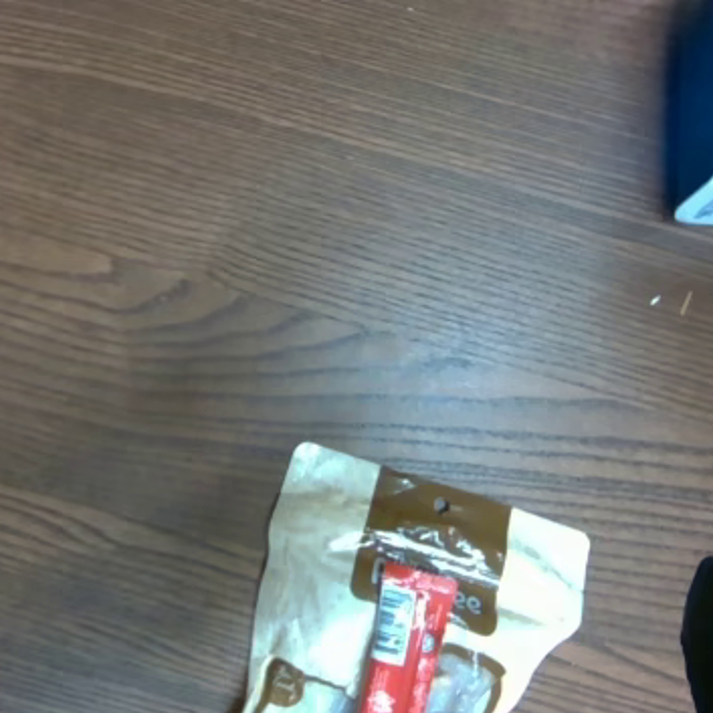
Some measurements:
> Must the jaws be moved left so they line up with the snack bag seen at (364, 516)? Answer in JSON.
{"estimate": false}
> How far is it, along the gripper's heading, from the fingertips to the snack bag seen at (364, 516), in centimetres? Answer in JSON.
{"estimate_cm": 18.3}
